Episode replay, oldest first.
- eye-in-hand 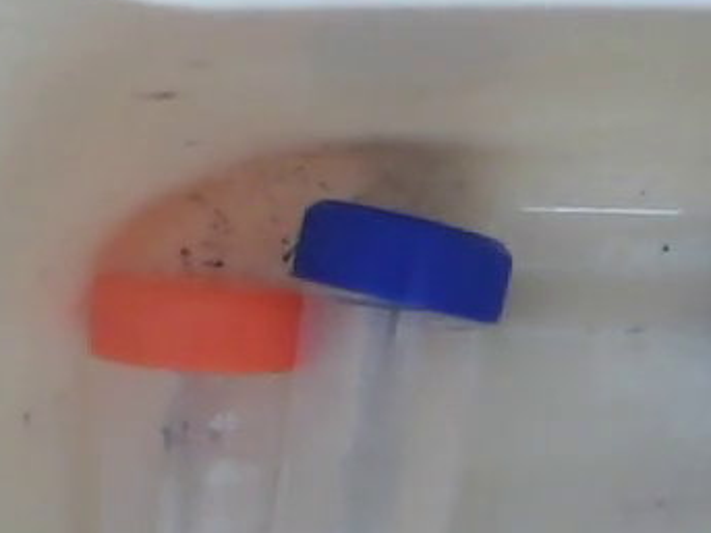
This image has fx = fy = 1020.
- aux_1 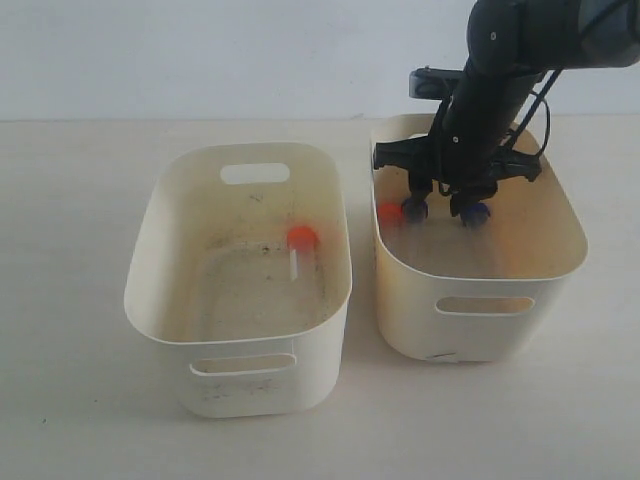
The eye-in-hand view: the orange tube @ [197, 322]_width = 1.5 centimeters.
